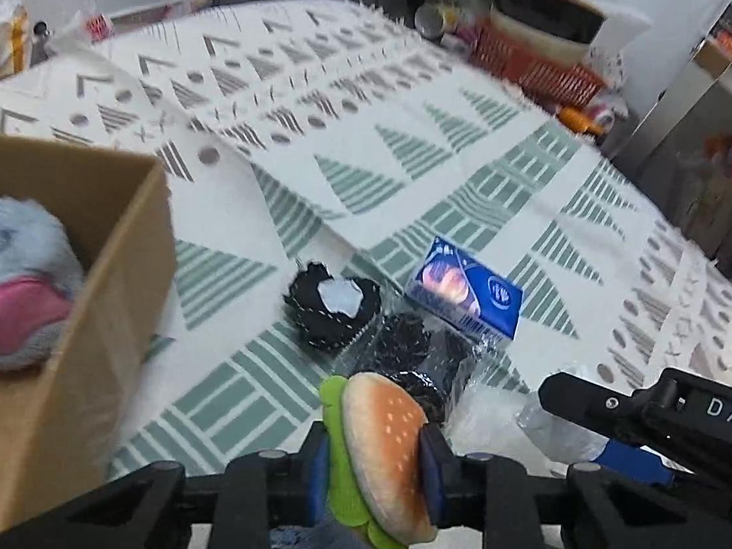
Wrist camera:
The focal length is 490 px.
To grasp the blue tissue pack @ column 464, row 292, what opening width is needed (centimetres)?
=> 7.0 centimetres
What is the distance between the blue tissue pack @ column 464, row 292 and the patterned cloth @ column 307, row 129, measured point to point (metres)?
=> 0.220 metres
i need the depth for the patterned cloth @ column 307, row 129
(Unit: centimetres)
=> 40.5 centimetres
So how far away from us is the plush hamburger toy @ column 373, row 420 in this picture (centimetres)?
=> 13.4 centimetres
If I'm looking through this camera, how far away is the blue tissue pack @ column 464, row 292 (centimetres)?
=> 29.1 centimetres
